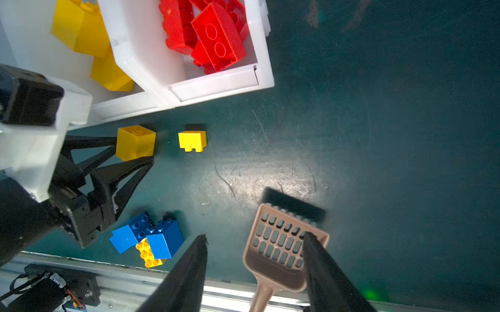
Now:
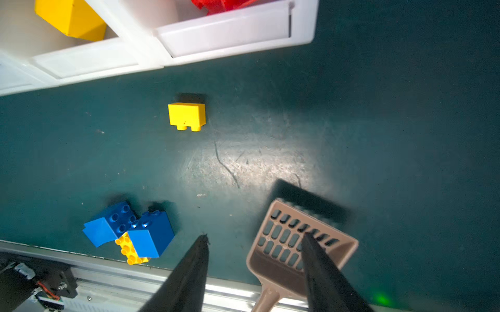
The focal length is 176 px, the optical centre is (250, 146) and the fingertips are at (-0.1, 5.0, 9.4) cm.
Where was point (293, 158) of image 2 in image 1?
[275, 169]
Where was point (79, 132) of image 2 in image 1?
[113, 158]
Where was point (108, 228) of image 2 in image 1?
[131, 234]
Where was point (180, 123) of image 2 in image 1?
[187, 146]
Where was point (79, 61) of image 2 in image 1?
[118, 107]
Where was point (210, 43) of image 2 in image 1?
[205, 91]
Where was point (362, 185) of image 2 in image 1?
[331, 189]
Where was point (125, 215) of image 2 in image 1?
[144, 224]
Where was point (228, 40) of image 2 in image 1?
[218, 89]
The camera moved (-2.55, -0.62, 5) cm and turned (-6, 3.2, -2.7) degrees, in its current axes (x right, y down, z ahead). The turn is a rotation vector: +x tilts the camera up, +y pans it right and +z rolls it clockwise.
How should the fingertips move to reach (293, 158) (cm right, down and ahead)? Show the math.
Same point in image 1: (275, 169)
Lens distortion: small
With the camera's turn undone = (275, 169) rotated by (6, -3.2, 2.7) degrees = (264, 151)
Disparity in x = 264 - 293 = -29 px
Pixels from centre = 264 - 250 = 14 px
Depth = (focal length * move right - pixels from centre * move ahead) / disparity = (176 * (-2.55) - 14 * 5) / (-29) = (-448.8 - 70) / (-29) = -518.8 / (-29) = 17.9 cm
Right of the camera = (x - centre x) * depth / focal length = (293 - 250) * 17.9 / 176 = 4.4 cm
Down from the camera = (y - centre y) * depth / focal length = (158 - 146) * 17.9 / 176 = 1.2 cm
Offset = (right, down, depth) - fingertips = (4.4, 1.2, 17.9) - (-0.1, 5.0, 9.4) = (4.5, -3.8, 8.5) cm
Between the fingers? no
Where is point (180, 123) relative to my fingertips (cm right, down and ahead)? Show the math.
Same point in image 1: (187, 146)
Lens distortion: small
With the camera's turn undone = (187, 146) rotated by (6, -3.2, 2.7) degrees = (176, 124)
Disparity in x = 176 - 180 = -4 px, too small to triangulate
Depth ~ 17.2 cm
Right of the camera ~ -6.9 cm
Down from the camera ~ -2.1 cm
Offset = (right, down, depth) - fingertips = (-6.9, -2.1, 17.2) - (-0.1, 5.0, 9.4) = (-6.8, -7.1, 7.8) cm
Between the fingers? no
